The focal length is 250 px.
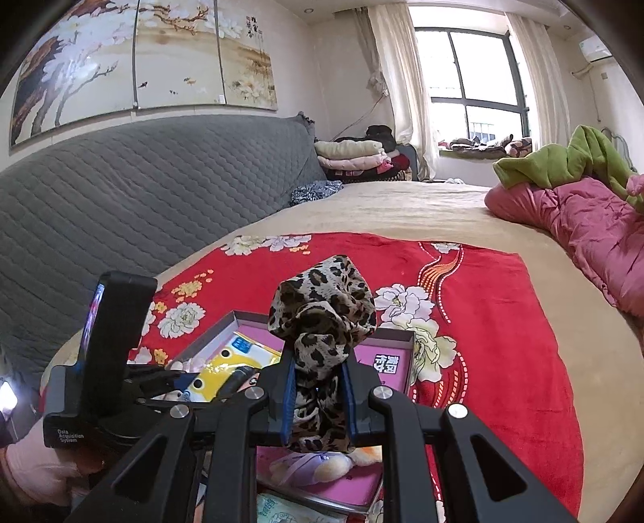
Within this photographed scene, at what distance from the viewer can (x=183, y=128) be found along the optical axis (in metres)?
0.74

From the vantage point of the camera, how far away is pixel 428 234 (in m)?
0.64

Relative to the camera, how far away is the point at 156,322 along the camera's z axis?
1.399ft

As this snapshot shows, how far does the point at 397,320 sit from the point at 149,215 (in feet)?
2.60

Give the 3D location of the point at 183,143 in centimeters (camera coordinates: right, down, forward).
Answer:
(-53.5, -54.3, 75.5)

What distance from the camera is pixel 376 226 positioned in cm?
76.2

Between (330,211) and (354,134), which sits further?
(354,134)

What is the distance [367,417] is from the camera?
69 mm

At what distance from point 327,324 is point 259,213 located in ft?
3.75

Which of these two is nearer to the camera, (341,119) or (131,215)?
(131,215)

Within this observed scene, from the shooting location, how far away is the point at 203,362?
11.85 inches

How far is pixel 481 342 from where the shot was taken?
274 mm

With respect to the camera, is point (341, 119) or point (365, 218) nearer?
point (365, 218)

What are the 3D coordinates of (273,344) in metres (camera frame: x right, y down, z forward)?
(-0.070, 0.095, 0.359)

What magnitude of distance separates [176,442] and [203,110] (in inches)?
58.67

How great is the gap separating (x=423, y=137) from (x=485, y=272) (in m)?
2.27

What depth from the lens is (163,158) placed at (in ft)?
2.24
